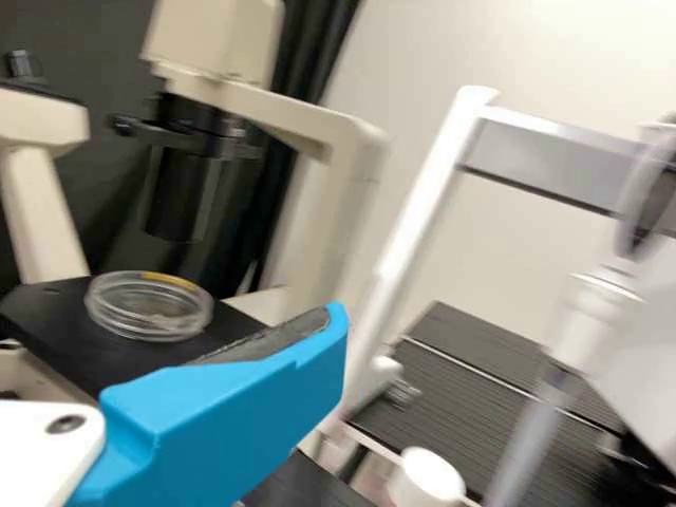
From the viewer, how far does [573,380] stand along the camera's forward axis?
0.30 m

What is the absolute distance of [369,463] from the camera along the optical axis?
15.23 inches

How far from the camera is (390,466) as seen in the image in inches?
14.87

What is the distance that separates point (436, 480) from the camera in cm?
30.5

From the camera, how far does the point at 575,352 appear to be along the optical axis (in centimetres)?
29.2

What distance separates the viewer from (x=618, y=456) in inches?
18.37
